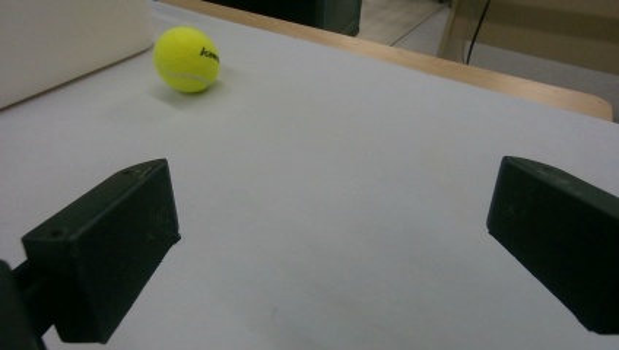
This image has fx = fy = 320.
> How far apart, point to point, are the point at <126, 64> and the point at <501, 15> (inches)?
59.4 inches
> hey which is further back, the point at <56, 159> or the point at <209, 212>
the point at <56, 159>
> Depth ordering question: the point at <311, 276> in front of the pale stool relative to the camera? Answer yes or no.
I can't spot any pale stool.
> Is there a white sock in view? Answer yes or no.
no
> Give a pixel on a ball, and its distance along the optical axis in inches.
<187, 59>, 12.4 inches
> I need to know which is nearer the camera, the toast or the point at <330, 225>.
I'd need a view that shows the toast, and this one doesn't.
